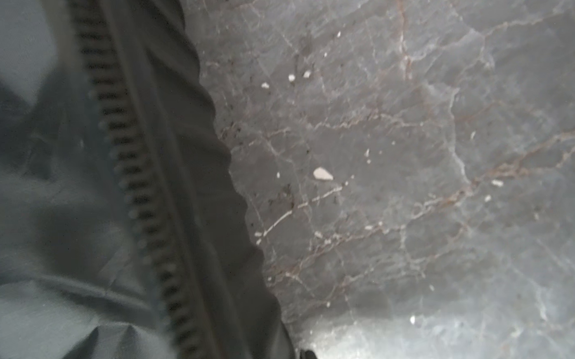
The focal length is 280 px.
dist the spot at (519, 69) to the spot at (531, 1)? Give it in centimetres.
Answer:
That's roughly 2.7 cm.
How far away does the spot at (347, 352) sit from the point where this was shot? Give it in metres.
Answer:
Estimated at 0.126 m.
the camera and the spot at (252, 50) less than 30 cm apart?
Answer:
yes
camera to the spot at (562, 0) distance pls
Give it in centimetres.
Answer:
The spot at (562, 0) sits about 12.4 cm away.
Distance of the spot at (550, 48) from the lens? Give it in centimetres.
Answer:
Around 12.3 cm.
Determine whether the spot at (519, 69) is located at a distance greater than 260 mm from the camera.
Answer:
no
